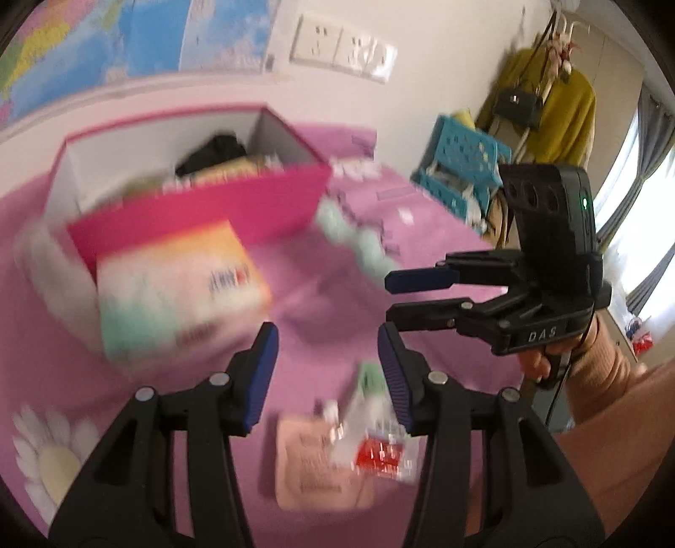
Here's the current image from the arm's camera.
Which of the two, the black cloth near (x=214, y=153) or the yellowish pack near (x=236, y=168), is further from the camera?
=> the black cloth
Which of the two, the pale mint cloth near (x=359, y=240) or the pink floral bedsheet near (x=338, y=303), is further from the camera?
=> the pale mint cloth
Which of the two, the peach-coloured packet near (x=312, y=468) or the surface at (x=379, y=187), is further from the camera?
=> the surface at (x=379, y=187)
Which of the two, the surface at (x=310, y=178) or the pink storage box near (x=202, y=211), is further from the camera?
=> the surface at (x=310, y=178)
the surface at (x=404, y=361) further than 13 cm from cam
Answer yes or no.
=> no
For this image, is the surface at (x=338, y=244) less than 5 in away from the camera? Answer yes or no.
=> no
